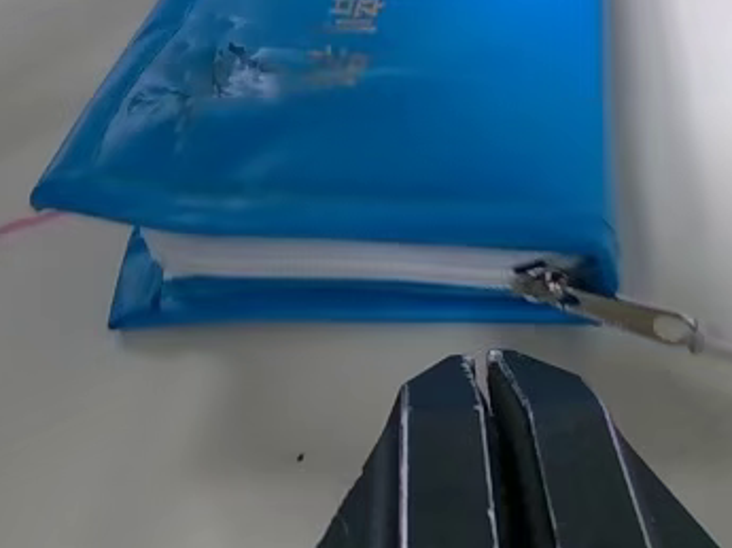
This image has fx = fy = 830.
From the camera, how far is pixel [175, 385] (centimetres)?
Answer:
About 13.1 centimetres from the camera.
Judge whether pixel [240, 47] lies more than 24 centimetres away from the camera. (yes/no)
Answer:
No
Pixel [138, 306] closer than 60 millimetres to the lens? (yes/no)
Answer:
No
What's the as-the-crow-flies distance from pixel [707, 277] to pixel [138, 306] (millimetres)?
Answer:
Roughly 88 millimetres.
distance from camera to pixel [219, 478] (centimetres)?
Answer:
Roughly 11.9 centimetres.
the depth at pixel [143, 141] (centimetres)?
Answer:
12.7 centimetres or so.
